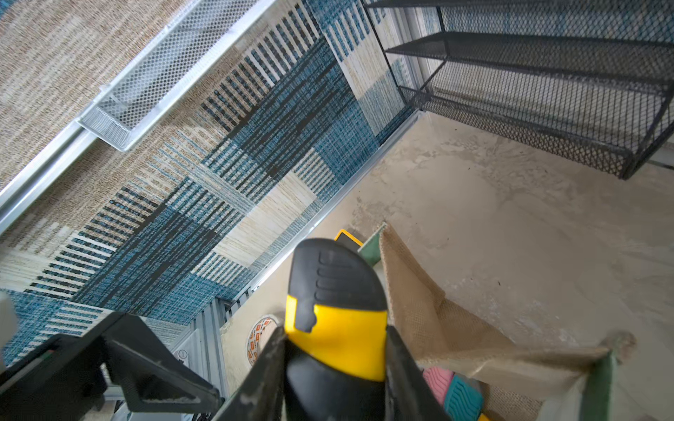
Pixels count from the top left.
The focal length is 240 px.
the knife seen at [335, 320] depth estimate: 77 millimeters.
range to the point at [385, 168]: 533 millimeters.
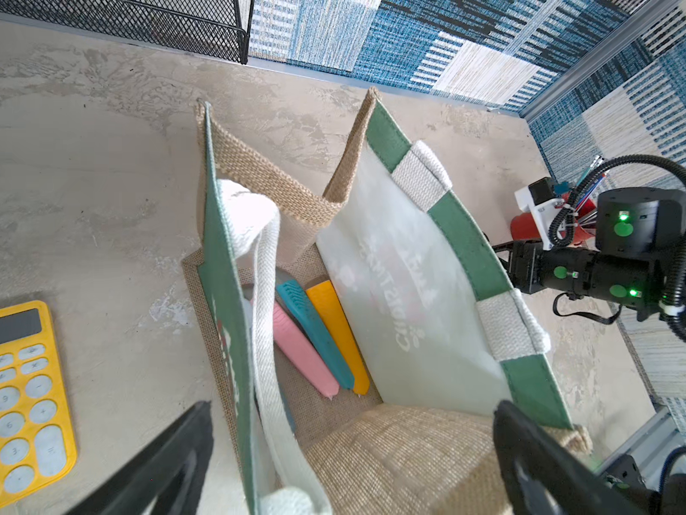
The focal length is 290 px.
the point at [432, 256] depth estimate: 232 millimeters.
range to the point at [163, 186]: 353 millimeters.
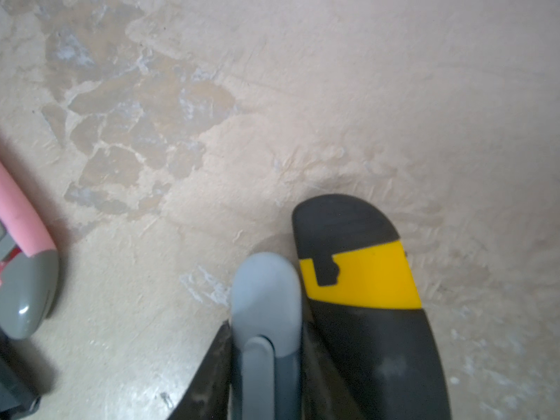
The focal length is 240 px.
the black-and-yellow knife seen at [359, 276] depth estimate: 85 millimeters.
range to the grey art knife seen at [264, 287]: 89 millimeters.
